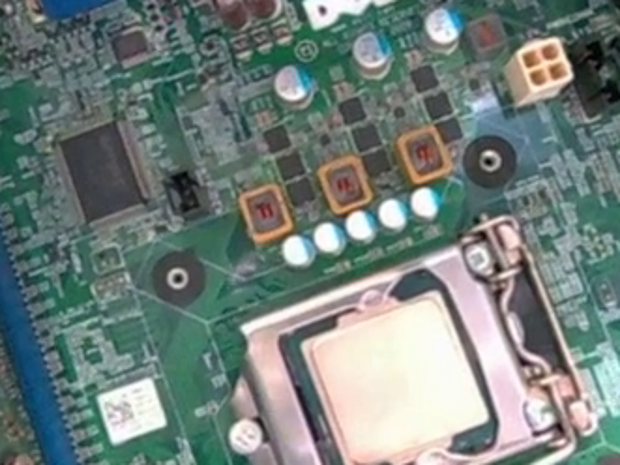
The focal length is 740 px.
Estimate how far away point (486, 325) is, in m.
0.161
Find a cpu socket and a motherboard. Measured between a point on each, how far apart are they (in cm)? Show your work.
Cpu socket: pixel (392, 385), depth: about 16.0 cm
Motherboard: pixel (362, 209), depth: about 16.6 cm
Difference across the image: about 3.9 cm
Depth difference = 16.6 - 16.0 = 0.6 cm
Straight-line distance = sqrt(difference across the image^2 + depth difference^2) = sqrt(3.9^2 + 0.6^2) = 3.9 cm
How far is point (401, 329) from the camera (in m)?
0.161
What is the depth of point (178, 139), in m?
0.173
